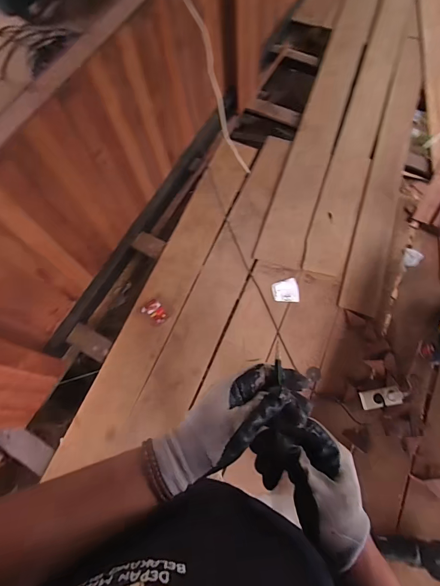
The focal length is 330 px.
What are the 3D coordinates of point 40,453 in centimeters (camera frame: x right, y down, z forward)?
(-69.9, 62.4, 134.9)

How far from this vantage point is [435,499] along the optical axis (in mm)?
1082

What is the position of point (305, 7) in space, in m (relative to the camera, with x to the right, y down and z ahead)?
(0.545, -1.829, 2.026)

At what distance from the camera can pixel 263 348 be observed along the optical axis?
132.2 centimetres

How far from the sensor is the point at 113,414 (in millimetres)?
1300

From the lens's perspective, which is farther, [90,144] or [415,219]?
[415,219]

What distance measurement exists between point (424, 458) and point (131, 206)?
1.447m

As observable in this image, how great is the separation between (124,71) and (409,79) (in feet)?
5.293

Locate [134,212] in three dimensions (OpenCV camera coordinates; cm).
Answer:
(-36.3, -34.8, 142.2)

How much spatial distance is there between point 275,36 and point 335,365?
1.817 meters

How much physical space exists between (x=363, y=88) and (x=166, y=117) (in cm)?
117.4

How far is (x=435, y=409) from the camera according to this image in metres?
1.208

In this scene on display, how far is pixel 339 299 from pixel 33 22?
229.7 cm

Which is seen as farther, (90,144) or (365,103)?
(365,103)

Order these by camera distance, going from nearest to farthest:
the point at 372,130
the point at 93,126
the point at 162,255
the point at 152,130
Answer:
the point at 93,126 → the point at 152,130 → the point at 162,255 → the point at 372,130

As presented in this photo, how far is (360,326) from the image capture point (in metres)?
1.335

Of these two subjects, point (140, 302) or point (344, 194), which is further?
point (344, 194)

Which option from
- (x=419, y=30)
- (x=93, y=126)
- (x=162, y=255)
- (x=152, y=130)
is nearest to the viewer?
(x=93, y=126)

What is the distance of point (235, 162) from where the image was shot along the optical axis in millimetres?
1557

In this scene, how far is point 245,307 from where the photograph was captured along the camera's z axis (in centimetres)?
139.4

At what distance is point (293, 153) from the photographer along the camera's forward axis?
161.6cm

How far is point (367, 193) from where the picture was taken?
1.538m

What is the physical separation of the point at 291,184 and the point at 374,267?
550 mm
